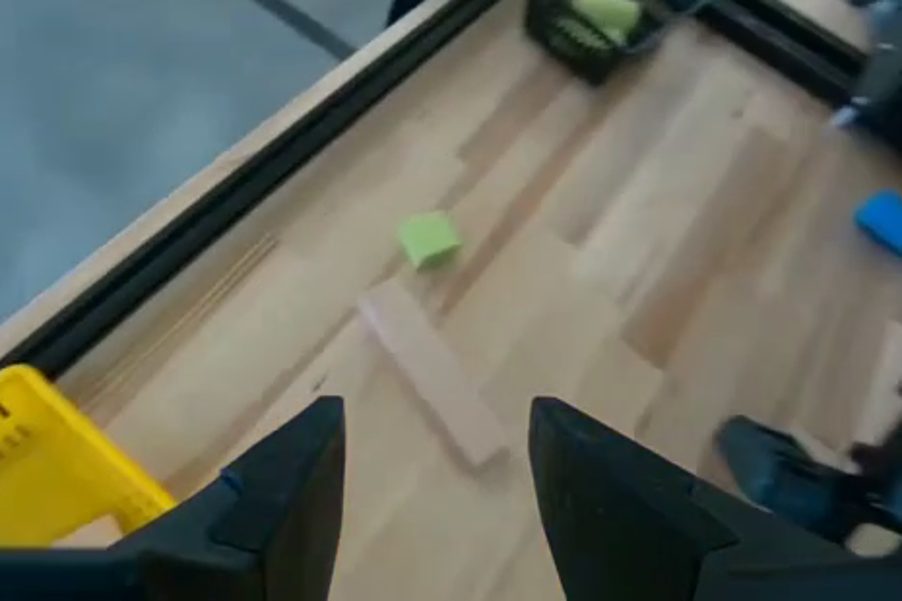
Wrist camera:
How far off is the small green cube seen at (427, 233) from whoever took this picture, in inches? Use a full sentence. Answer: The estimated depth of the small green cube seen at (427, 233) from the camera is 16.3 in.
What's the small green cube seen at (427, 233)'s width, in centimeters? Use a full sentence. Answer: From the image, the width of the small green cube seen at (427, 233) is estimated at 3.6 cm.
